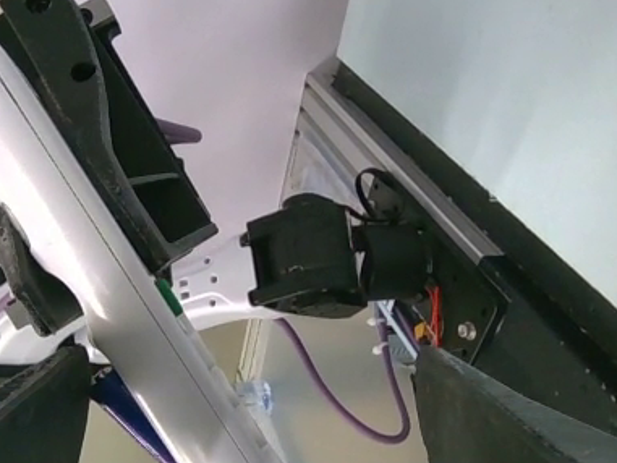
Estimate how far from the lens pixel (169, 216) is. Approx. 8.3 inches.
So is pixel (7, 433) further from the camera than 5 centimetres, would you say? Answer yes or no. Yes.
